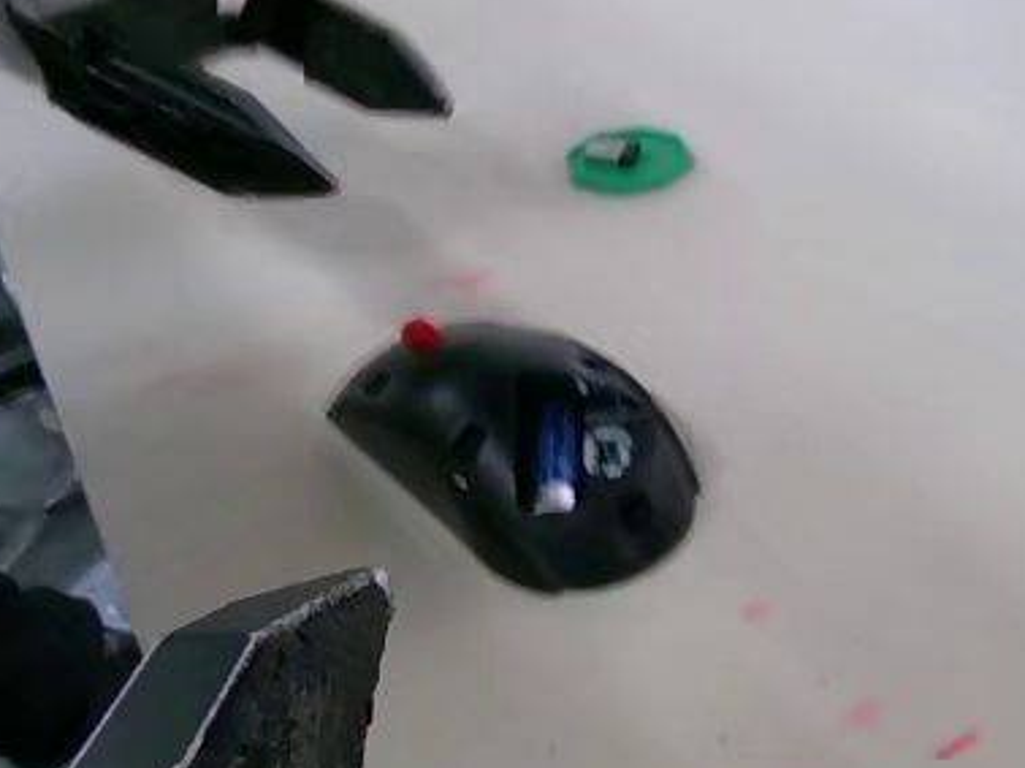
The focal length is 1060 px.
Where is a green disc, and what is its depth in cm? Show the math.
Pixel: (630, 161)
Edge pixels: (568, 161), (692, 161)
Span in the image = 692 - 568 = 124 px
Actual span ≈ 4.7 cm
Distance = focal length × actual span / span in the image = 1060 × 4.7 / 124 = 40.2 cm
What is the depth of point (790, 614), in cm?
24.1
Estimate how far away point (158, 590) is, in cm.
26.2
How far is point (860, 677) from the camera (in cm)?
22.7
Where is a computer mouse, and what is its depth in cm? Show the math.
Pixel: (521, 435)
Edge pixels: (453, 527), (607, 359)
Span in the image = √((607 - 453)² + (527 - 359)²) = 228 px
Actual span ≈ 5.8 cm
Distance = focal length × actual span / span in the image = 1060 × 5.8 / 228 = 27.0 cm
